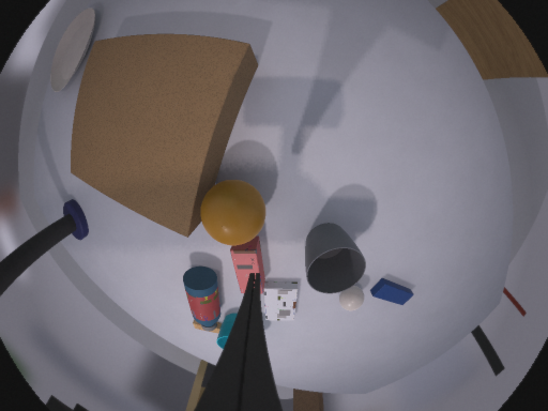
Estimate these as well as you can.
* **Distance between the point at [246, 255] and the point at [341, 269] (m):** 0.117
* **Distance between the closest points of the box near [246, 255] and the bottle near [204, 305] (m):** 0.034
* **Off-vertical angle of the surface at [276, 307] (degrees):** 90
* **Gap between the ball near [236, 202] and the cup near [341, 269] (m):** 0.055
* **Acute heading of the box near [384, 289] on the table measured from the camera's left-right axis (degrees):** 27
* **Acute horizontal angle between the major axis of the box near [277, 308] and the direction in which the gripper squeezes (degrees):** 89
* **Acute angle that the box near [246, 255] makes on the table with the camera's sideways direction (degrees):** 85
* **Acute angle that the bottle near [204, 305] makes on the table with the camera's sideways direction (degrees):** 83
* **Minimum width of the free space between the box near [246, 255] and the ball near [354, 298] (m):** 0.115
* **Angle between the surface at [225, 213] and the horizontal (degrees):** 22
